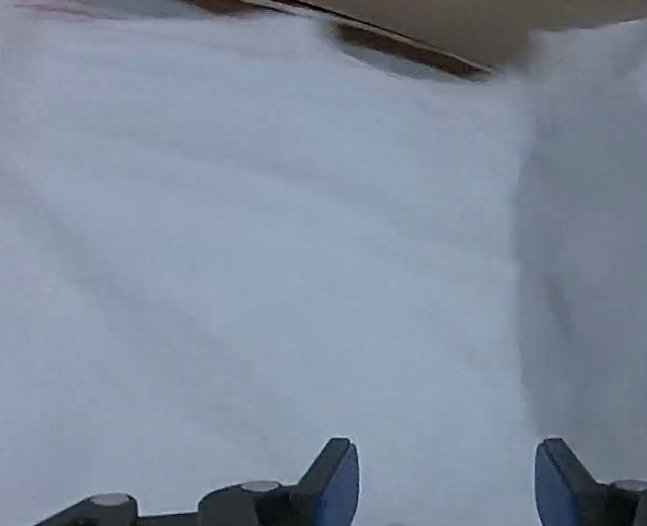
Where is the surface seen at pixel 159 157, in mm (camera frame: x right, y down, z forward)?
(-69, -44, 278)

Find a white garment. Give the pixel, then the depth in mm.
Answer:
[247, 242], 274 mm

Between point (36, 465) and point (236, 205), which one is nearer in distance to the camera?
point (36, 465)

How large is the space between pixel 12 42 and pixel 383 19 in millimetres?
216

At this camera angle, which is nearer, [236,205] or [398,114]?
[236,205]

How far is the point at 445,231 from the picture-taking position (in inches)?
12.81

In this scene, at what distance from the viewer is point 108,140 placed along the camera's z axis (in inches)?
10.70

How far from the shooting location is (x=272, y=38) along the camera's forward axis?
330 mm

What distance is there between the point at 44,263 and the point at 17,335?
0.029m

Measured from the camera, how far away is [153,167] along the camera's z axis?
274mm

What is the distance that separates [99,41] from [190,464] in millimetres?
196

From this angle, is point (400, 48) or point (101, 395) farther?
point (400, 48)

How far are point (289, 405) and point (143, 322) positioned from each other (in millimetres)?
60

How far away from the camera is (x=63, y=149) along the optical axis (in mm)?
261

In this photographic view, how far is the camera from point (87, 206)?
25.2 centimetres

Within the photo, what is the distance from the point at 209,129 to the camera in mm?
295

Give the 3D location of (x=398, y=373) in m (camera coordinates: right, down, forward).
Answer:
(0.030, 0.044, 0.272)

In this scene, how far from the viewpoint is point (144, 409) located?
0.721ft
